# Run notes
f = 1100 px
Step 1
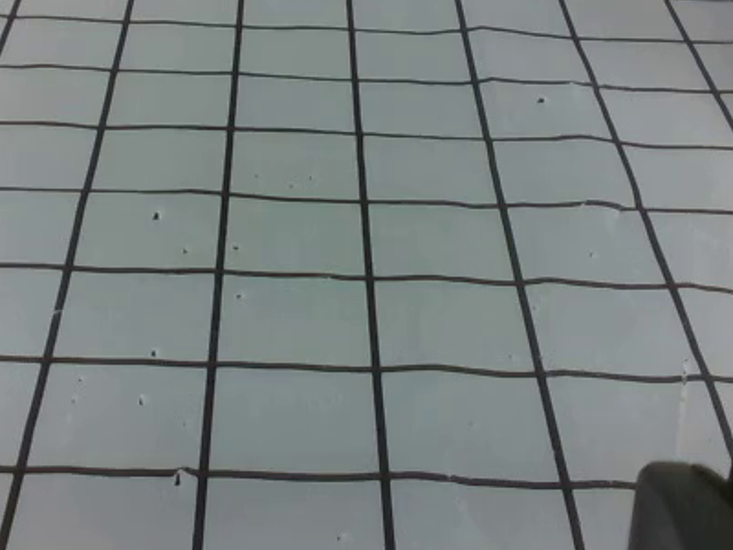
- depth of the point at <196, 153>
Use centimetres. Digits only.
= 39.7
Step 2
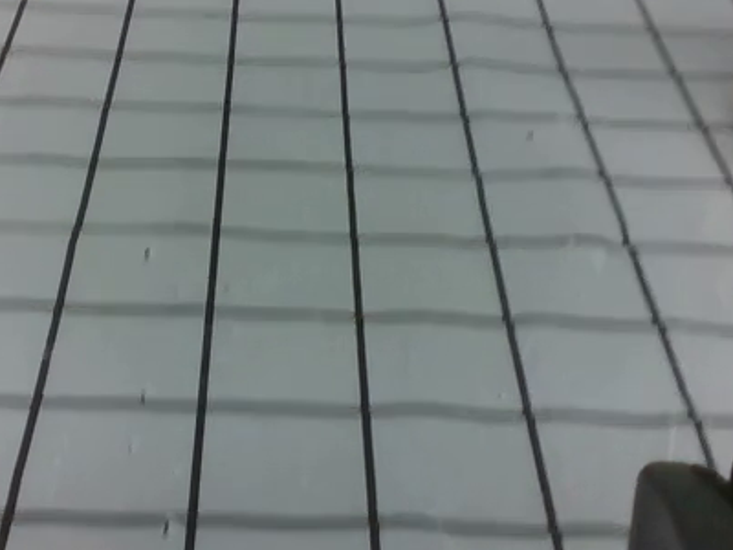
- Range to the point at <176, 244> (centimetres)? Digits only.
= 37.5
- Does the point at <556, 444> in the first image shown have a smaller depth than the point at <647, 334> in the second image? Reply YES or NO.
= YES
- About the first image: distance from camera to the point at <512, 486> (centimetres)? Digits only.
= 29.9
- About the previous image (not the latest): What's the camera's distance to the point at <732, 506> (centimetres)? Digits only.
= 10.2
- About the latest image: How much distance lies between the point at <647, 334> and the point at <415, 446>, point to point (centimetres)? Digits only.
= 9.2
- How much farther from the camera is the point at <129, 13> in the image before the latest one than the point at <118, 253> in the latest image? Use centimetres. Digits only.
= 9.8
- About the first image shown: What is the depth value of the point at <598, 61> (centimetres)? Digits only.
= 46.7
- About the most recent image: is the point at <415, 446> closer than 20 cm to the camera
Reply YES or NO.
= NO
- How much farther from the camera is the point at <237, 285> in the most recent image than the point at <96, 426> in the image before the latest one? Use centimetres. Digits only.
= 6.2
